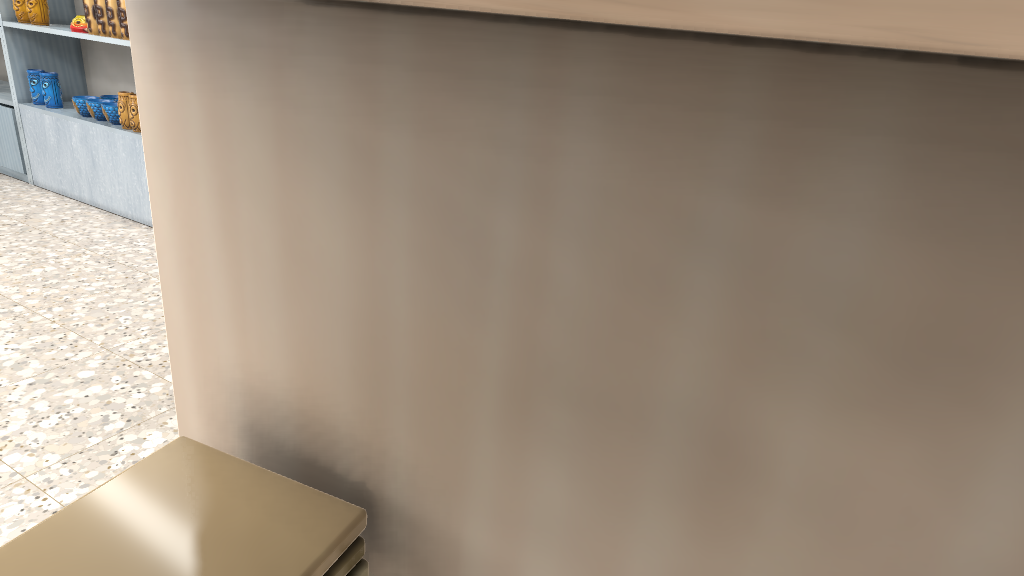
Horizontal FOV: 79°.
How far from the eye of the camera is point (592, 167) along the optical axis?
0.19 meters

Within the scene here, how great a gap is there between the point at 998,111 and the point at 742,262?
66 mm

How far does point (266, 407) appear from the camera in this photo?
0.31 meters

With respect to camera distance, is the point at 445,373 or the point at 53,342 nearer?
the point at 445,373

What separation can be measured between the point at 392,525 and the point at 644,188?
20.0 cm

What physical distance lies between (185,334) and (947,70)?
341 mm

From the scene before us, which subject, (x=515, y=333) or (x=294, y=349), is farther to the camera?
(x=294, y=349)

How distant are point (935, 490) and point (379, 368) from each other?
0.20m

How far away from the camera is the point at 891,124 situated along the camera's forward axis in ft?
0.50

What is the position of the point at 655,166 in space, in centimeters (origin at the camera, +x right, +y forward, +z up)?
(4.2, 18.2, 3.6)

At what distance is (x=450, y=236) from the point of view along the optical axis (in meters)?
0.23

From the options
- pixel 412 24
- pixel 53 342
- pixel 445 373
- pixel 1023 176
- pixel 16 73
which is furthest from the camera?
pixel 16 73

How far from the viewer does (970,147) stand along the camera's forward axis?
0.14 m

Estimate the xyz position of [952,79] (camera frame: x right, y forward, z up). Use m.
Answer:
(0.101, 0.143, 0.048)

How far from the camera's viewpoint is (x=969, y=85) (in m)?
0.14

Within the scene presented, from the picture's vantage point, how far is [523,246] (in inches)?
8.36

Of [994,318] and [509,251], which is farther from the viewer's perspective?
[509,251]

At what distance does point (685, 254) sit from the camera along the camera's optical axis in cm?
18.5

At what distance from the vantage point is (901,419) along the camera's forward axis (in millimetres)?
169

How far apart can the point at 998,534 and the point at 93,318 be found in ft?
7.99

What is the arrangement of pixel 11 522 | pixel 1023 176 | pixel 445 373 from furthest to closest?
1. pixel 11 522
2. pixel 445 373
3. pixel 1023 176

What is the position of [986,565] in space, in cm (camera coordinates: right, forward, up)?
(12.9, 16.9, -7.5)

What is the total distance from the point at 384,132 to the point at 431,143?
2.1cm
